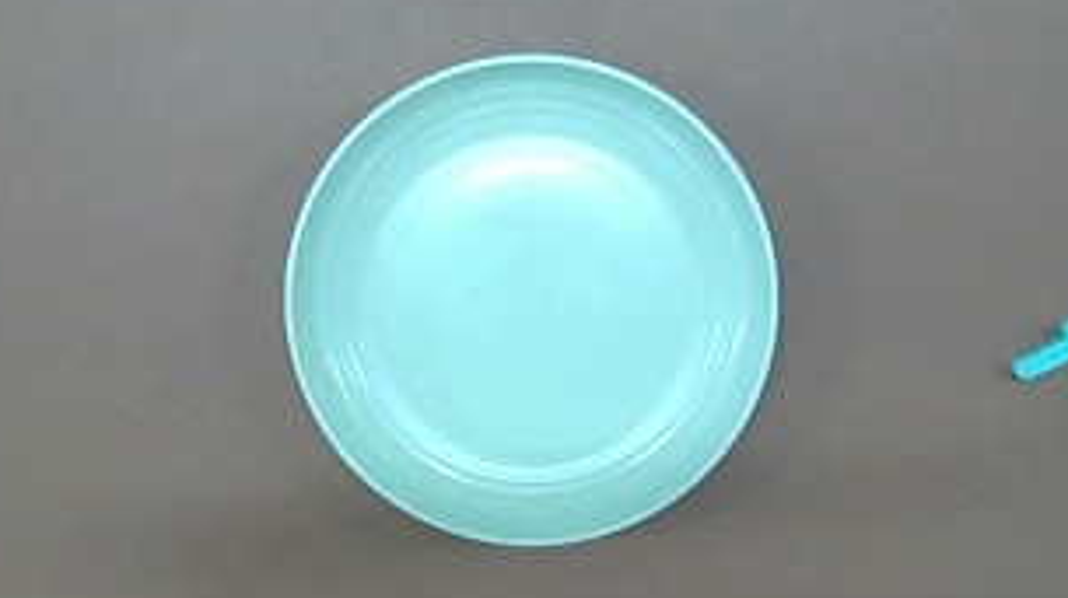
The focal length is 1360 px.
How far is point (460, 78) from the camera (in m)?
0.532
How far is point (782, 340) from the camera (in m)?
0.568
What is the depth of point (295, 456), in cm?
58.5
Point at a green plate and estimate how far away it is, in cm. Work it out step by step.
Pixel: (534, 274)
Edge pixels: (285, 300), (775, 300)
Size in the image = 775 - 285 = 490 px
Physical size ~ 19.6 cm
Depth = focal length * physical size / size in the image = 1360 * 19.6 / 490 = 54.4 cm
